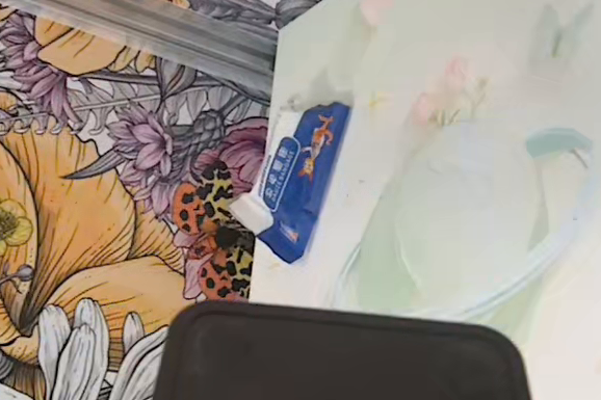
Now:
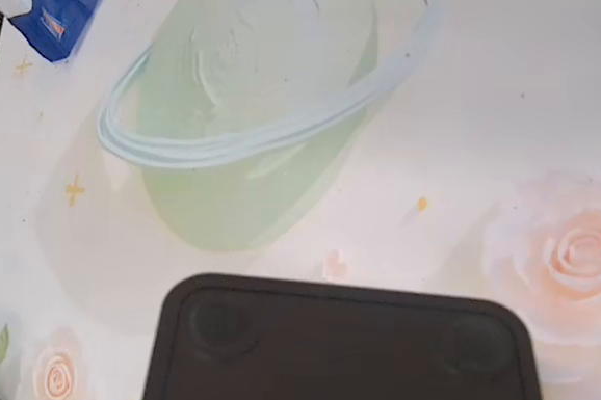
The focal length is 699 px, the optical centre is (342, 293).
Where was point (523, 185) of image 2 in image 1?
out of view
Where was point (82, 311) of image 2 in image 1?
out of view
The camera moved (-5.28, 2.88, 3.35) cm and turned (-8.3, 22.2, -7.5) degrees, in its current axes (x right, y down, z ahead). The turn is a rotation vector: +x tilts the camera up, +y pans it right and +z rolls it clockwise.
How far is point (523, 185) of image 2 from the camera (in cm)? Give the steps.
Match in image 1: out of view, so can't triangulate
Depth ≈ 33.4 cm
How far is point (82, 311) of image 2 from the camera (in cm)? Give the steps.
Match in image 1: out of view, so can't triangulate
Depth ≈ 50.1 cm
